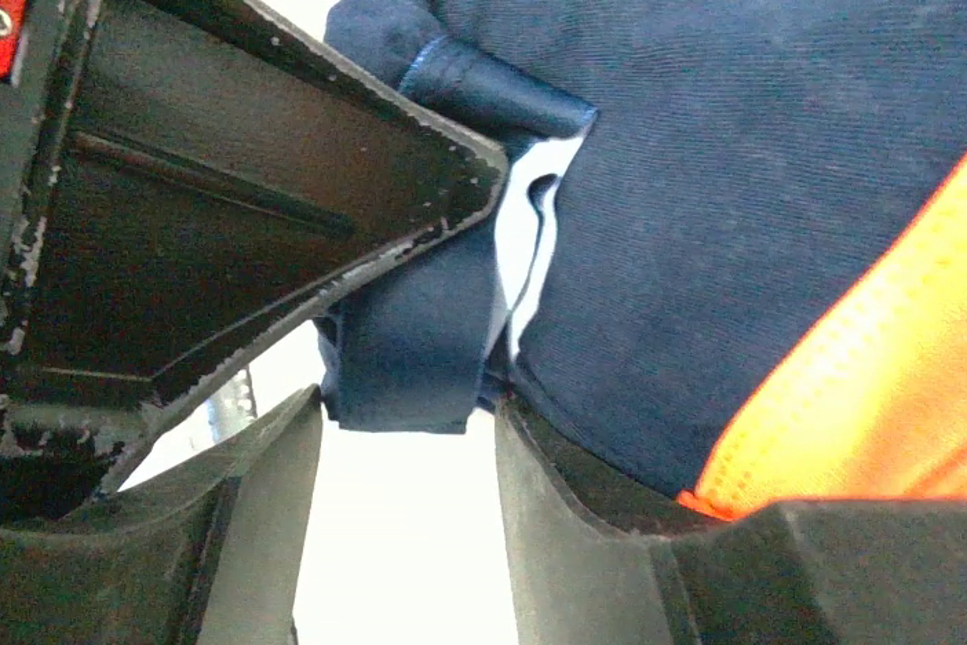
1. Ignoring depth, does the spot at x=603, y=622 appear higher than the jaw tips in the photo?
no
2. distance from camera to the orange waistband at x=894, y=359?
7.1 cm
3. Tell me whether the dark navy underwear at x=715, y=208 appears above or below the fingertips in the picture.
above
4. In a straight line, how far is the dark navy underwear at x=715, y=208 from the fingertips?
8.7 cm
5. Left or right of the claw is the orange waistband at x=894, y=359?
right
